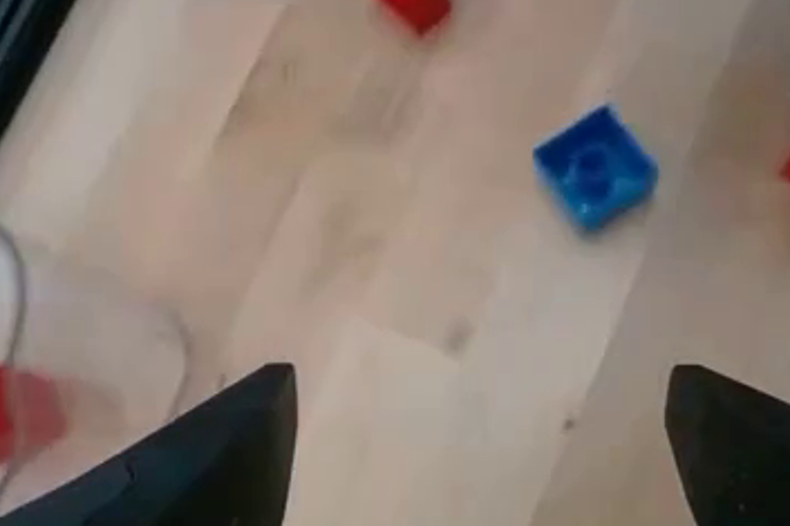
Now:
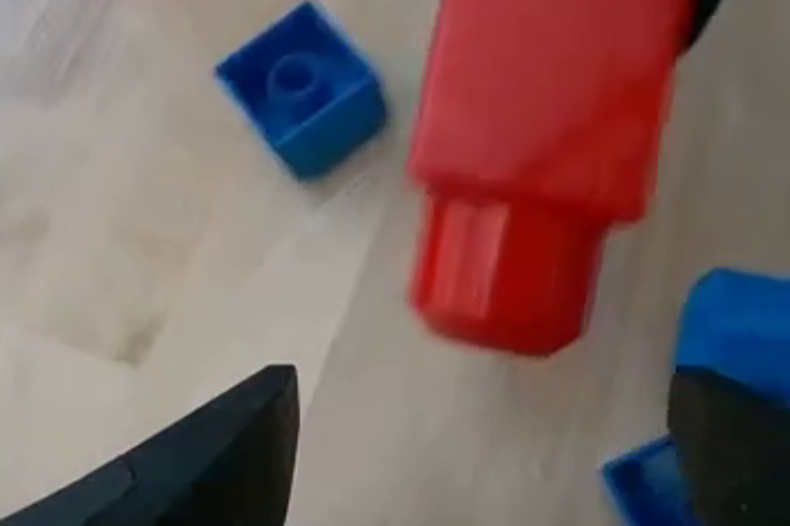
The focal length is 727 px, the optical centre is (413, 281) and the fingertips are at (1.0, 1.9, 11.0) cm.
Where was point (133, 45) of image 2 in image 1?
[443, 110]
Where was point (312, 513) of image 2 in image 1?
[590, 459]
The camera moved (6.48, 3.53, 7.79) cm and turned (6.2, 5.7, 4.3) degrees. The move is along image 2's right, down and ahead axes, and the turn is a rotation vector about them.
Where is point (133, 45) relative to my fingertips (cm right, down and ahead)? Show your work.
Same point in image 1: (443, 110)
Lens distortion: small
Corrected for the turn = (443, 110) rotated by (-6.2, -5.7, -4.3) degrees = (361, 192)
Shift in x = 361 − 133 = 228 px
Pixels from centre = 361 − 413 = -52 px
Depth = (focal length × move right − pixels from centre × move ahead) ÷ shift = (727 × 6.48 − (-52) × 7.79) ÷ 228 = (4710.96 − (-405.08)) ÷ 228 = 5116.04 ÷ 228 = 22.4 cm
Right of the camera = (x − centre x) × depth ÷ focal length = (133 − 413) × 22.4 ÷ 727 = -8.6 cm
Down from the camera = (y − centre y) × depth ÷ focal length = (45 − 281) × 22.4 ÷ 727 = -7.3 cm
From the fingertips = (right, down, depth) − fingertips = (-8.6, -7.3, 22.4) − (1.0, 1.9, 11.0) = (-9.6, -9.2, 11.4) cm
Between the fingers? no
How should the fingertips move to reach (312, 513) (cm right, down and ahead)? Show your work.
Same point in image 1: (590, 459)
Lens distortion: small
Corrected for the turn = (590, 459) rotated by (-6.2, -5.7, -4.3) degrees = (535, 529)
Shift in x = 535 − 312 = 223 px
Pixels from centre = 535 − 413 = 122 px
Depth = (focal length × move right − pixels from centre × move ahead) ÷ shift = (727 × 6.48 − 122 × 7.79) ÷ 223 = (4710.96 − 950.38) ÷ 223 = 3760.58 ÷ 223 = 16.9 cm
Right of the camera = (x − centre x) × depth ÷ focal length = (312 − 413) × 16.9 ÷ 727 = -2.3 cm
Down from the camera = (y − centre y) × depth ÷ focal length = (513 − 281) × 16.9 ÷ 727 = 5.4 cm
From the fingertips = (right, down, depth) − fingertips = (-2.3, 5.4, 16.9) − (1.0, 1.9, 11.0) = (-3.3, 3.5, 5.9) cm
Between the fingers? no
